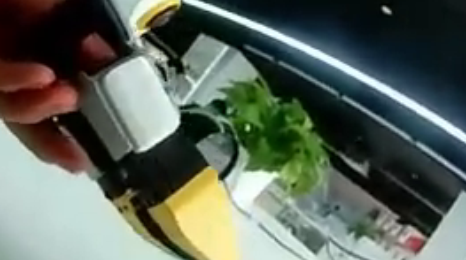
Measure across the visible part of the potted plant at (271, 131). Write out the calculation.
Actual size ≈ 27.9 cm
Opposite edges: (261, 80), (282, 185)
Apparent size = √((282 - 261)² + (185 - 80)²) = 107 px
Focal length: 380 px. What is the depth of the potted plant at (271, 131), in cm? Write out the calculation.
Distance = focal length · actual size / apparent size = 380 · 27.9 / 107 = 99.1 cm
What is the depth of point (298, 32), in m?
4.429
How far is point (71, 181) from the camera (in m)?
0.340
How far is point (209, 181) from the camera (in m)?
0.149
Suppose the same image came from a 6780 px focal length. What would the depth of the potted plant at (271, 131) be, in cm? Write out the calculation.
Distance = focal length · actual size / apparent size = 6780 · 27.9 / 107 = 1767.9 cm
